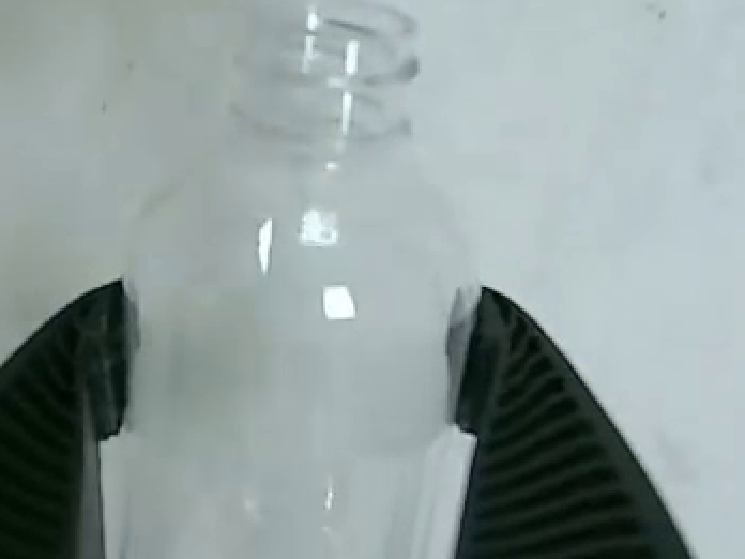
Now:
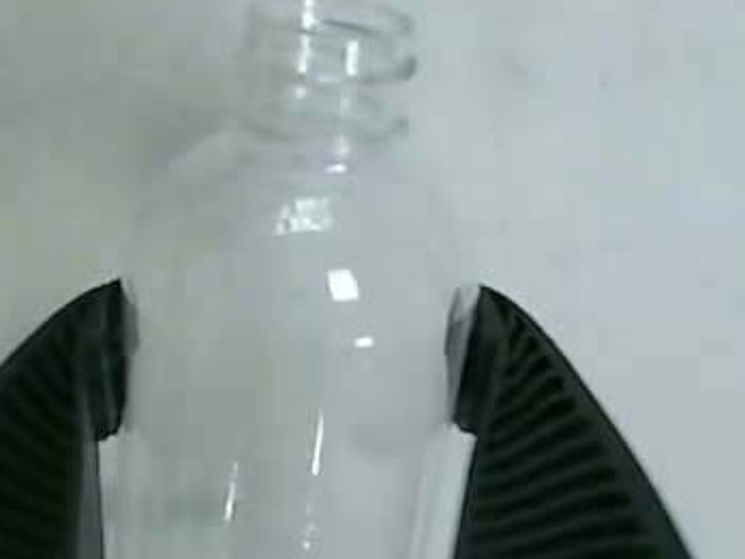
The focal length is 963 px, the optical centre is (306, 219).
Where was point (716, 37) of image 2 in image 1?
out of view
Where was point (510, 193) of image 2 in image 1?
out of view
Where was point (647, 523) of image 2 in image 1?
on the gripper
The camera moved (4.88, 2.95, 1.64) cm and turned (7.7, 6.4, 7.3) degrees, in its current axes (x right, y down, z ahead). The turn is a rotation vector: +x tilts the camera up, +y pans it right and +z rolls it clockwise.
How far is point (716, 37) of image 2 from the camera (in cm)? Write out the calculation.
Same point in image 1: out of view, so can't triangulate
Depth by eye ≈ 16.4 cm
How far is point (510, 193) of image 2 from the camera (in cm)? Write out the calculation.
Same point in image 1: out of view, so can't triangulate
Depth by eye ≈ 16.8 cm
